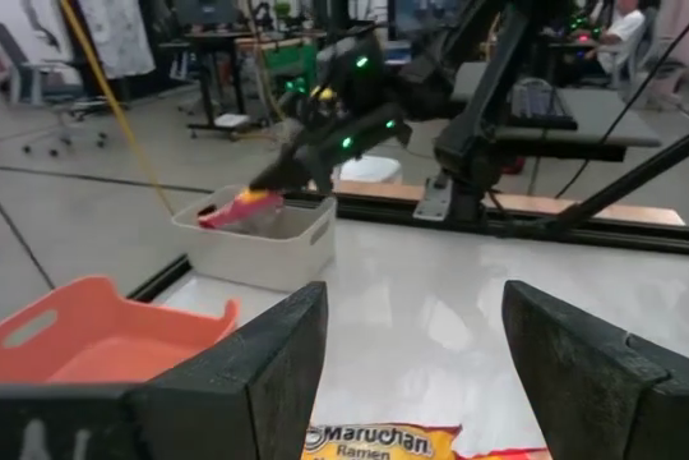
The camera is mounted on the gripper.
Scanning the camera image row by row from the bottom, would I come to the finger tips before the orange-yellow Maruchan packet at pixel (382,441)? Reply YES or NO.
NO
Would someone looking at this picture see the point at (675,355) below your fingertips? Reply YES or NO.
YES
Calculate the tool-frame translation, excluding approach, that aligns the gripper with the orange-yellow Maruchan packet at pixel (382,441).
left: 10 millimetres; down: 187 millimetres
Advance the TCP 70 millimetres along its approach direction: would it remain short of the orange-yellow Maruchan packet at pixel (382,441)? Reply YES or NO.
YES
